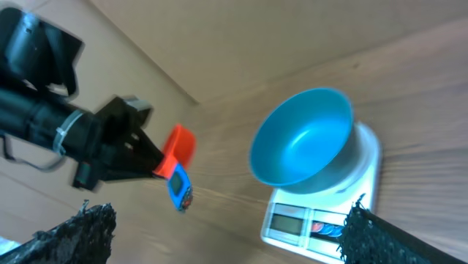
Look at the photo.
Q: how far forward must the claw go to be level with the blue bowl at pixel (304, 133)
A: 30.1 cm
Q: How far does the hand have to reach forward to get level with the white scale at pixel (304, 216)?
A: 19.0 cm
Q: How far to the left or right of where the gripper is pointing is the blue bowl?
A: right: 12.3 cm
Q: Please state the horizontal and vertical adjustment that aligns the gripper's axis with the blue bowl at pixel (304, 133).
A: right: 12.3 cm, then down: 10.3 cm
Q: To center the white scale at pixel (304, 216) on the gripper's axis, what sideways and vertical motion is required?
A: right: 10.4 cm, then down: 18.5 cm
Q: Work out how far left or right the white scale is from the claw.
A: right: 10.4 cm
